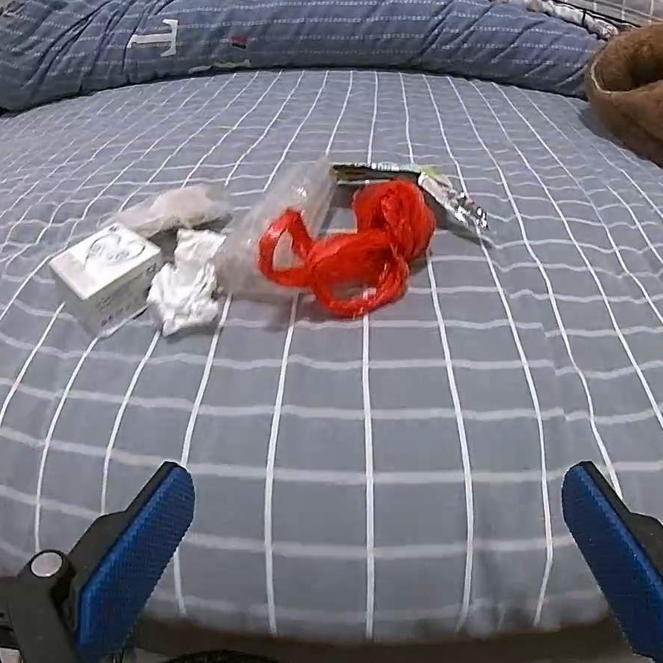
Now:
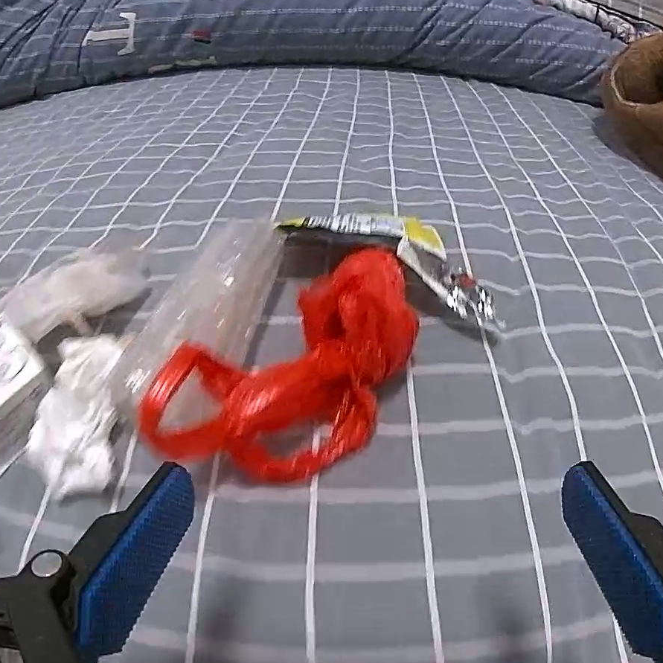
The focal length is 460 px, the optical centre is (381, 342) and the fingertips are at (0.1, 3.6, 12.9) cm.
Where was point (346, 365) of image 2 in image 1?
[387, 241]
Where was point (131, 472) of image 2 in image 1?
[228, 319]
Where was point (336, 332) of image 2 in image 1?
[379, 224]
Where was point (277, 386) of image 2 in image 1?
[344, 242]
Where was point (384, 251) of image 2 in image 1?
[409, 179]
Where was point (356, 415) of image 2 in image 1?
[393, 277]
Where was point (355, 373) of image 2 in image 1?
[393, 245]
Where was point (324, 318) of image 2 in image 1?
[370, 215]
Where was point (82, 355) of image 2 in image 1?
[195, 238]
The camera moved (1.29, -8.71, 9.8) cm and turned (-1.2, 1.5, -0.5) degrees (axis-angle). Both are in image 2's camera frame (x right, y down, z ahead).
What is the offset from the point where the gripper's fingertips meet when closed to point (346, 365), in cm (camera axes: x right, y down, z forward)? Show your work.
Same point in image 1: (387, 241)
Lens distortion: small
With the camera's turn undone = (387, 241) rotated by (1.2, -1.5, 0.5) degrees = (376, 231)
Shift in y = 231 − 365 = -134 px
Pixels from centre = 231 − 342 = -111 px
Depth = (focal length × move down − pixels from centre × move ahead) ÷ shift = (460 × (-8.71) − (-111) × 9.8) ÷ (-134) = (-4006.6 − (-1087.8)) ÷ (-134) = -2918.8 ÷ (-134) = 21.8 cm
Right of the camera = (x − centre x) × depth ÷ focal length = (346 − 381) × 21.8 ÷ 460 = -1.7 cm
Down from the camera = (y − centre y) × depth ÷ focal length = (365 − 342) × 21.8 ÷ 460 = 1.1 cm
Offset = (right, down, depth) − fingertips = (-1.7, 1.1, 21.8) − (0.1, 3.6, 12.9) = (-1.8, -2.5, 8.9) cm
Between the fingers? no
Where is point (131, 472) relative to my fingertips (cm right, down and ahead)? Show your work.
Same point in image 1: (228, 319)
Lens distortion: too large to triangulate
Depth ≈ 19.5 cm
Right of the camera ≈ -12.3 cm
Down from the camera ≈ 6.4 cm
Offset = (right, down, depth) − fingertips = (-12.3, 6.4, 19.5) − (0.1, 3.6, 12.9) = (-12.4, 2.8, 6.6) cm
Between the fingers? no
